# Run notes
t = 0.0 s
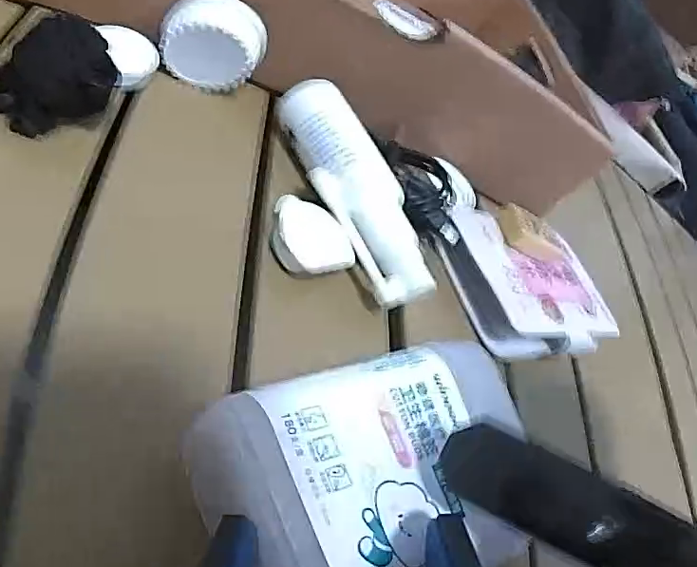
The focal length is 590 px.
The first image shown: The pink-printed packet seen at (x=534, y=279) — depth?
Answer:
~25.6 cm
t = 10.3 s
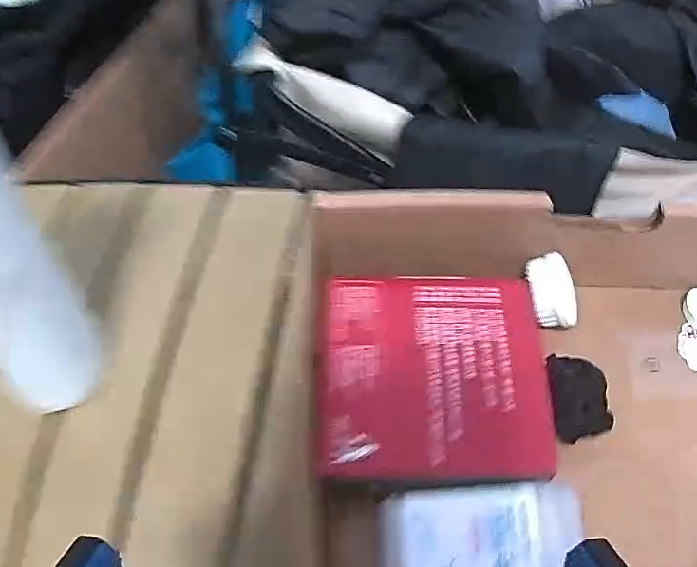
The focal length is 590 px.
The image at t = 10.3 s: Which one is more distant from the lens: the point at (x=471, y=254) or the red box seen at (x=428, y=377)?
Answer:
the point at (x=471, y=254)
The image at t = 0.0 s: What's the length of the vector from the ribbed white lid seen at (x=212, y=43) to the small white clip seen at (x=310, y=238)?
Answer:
~8.7 cm
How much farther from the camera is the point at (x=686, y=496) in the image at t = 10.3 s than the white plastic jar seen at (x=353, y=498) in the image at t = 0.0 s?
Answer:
13.7 cm
